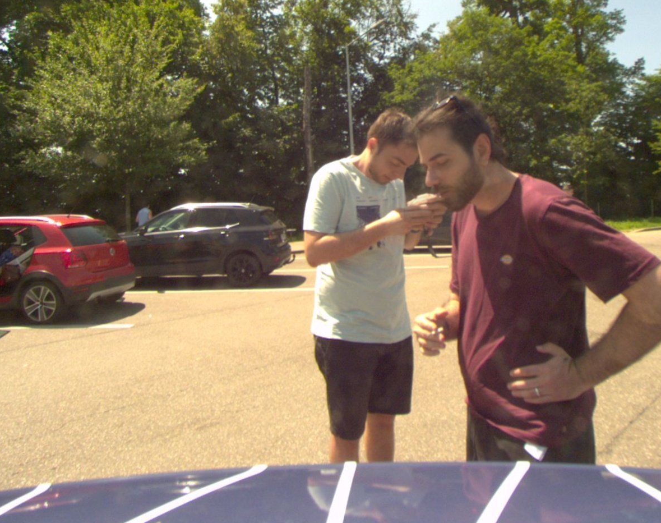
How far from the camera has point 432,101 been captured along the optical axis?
26.7 metres

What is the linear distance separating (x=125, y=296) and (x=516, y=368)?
7740mm

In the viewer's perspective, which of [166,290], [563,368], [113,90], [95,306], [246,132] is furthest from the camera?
[246,132]

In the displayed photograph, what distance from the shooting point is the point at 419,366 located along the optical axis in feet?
3.97

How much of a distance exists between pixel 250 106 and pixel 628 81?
29.9 metres

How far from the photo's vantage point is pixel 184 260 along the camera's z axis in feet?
31.7

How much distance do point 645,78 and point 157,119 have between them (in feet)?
121

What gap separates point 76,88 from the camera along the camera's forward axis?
1623cm

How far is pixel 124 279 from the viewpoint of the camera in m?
8.01

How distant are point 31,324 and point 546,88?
2721 cm

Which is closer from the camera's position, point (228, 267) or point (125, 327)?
point (125, 327)

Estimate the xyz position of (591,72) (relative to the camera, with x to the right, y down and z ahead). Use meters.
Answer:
(19.35, -13.85, 35.36)

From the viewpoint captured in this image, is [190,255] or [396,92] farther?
[396,92]

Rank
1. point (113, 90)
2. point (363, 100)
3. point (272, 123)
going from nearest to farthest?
point (113, 90), point (272, 123), point (363, 100)

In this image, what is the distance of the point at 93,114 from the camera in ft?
51.0

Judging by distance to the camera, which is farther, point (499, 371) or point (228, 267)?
point (228, 267)

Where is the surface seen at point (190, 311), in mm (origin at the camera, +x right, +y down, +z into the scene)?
(-2190, 762, 8390)

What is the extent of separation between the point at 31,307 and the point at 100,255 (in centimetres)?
109

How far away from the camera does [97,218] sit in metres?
22.4

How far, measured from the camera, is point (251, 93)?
25.8 m

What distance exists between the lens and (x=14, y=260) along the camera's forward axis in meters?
7.48

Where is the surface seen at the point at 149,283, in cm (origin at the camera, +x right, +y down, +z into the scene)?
(-334, 37, 984)

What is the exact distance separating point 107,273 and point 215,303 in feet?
6.35
